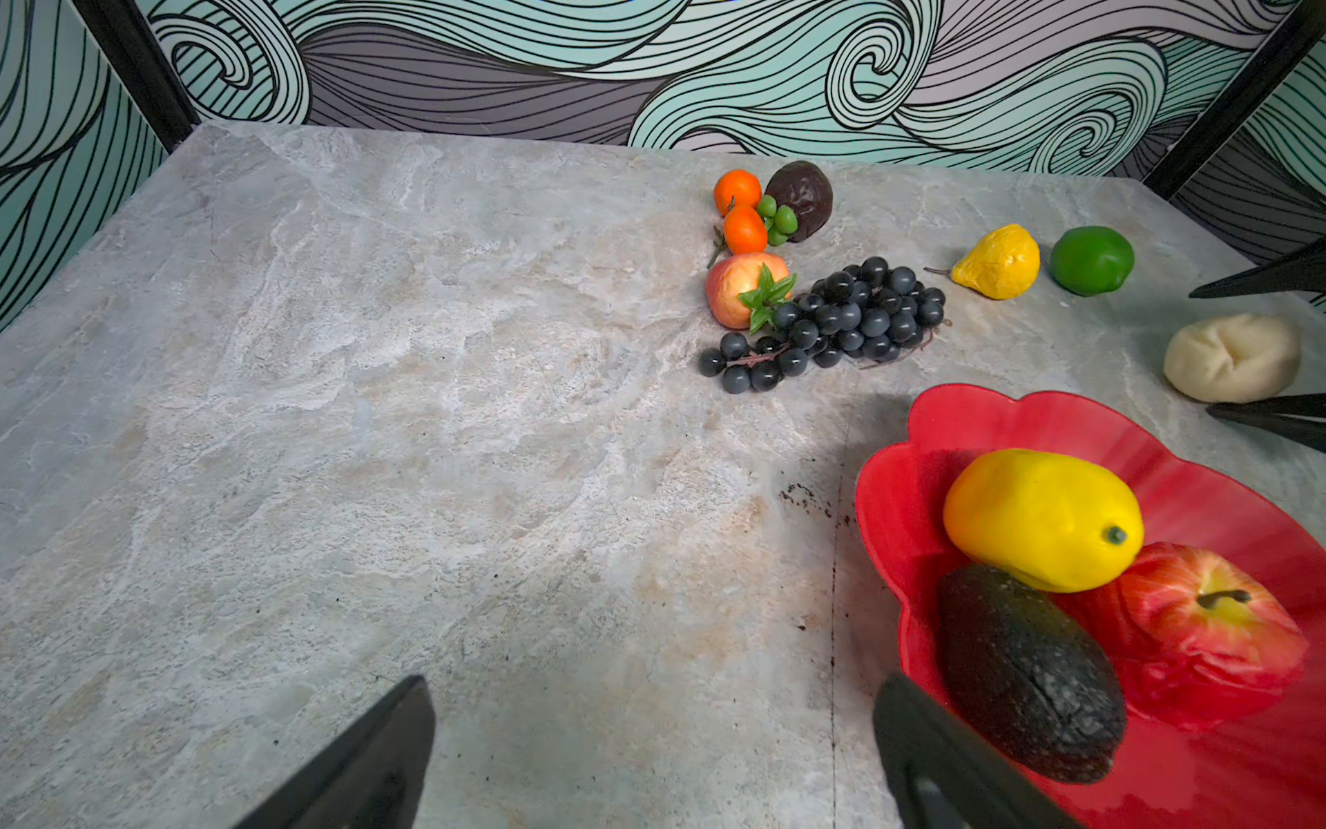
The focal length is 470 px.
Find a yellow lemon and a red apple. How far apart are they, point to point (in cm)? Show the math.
Yellow lemon: pixel (1043, 513), depth: about 20.8 cm
Red apple: pixel (734, 278), depth: about 32.2 cm
Difference across the image: about 17.8 cm
Depth difference = 32.2 - 20.8 = 11.4 cm
Total distance = sqrt(difference across the image^2 + depth difference^2) = sqrt(17.8^2 + 11.4^2) = 21.1 cm
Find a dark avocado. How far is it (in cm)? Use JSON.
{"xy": [1029, 675], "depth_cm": 18.2}
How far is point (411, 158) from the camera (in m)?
0.449
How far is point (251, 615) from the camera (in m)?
0.209
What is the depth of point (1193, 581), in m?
0.195
